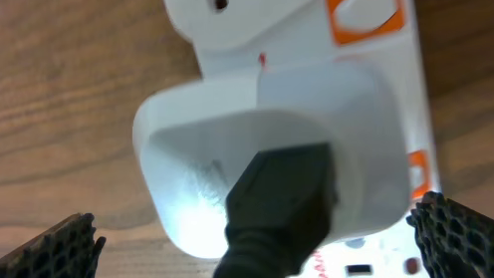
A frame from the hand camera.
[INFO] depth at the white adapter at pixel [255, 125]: 0.07 m
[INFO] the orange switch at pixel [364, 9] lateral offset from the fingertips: Right 0.03 m
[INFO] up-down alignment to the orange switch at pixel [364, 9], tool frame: Up 0.06 m
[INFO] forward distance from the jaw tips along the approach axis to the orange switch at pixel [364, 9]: 0.02 m
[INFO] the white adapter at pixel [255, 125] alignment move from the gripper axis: Right 0.00 m, up 0.04 m
